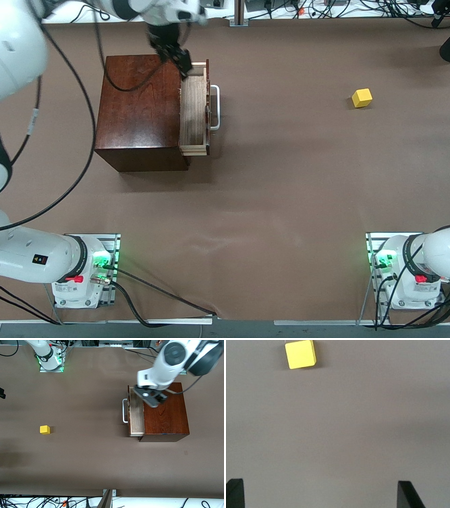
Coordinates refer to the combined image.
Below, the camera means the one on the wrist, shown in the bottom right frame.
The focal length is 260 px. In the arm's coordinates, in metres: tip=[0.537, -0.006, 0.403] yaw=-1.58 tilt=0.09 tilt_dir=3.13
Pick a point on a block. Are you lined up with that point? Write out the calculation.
Block: pixel (301, 354)
Spot straight below the gripper: (333, 381)
Offset right in the image: about -0.059 m
Offset up in the image: about 0.062 m
Image right, in the arm's axes = (cos(yaw), sin(yaw)) = (cos(-1.58), sin(-1.58)) = (-0.009, -1.000)
Image up, in the arm's axes = (-sin(yaw), cos(yaw)) = (1.000, -0.009)
Move = offset right * image right + offset up * image up = -0.059 * (-0.009, -1.000) + 0.062 * (1.000, -0.009) = (0.063, 0.058) m
Target = tip + move = (0.537, -0.006) + (0.063, 0.058) = (0.600, 0.052) m
Distance to move = sqrt(0.063^2 + 0.058^2) = 0.086 m
Lined up (within 0.02 m)? 0.086 >= 0.02, so no
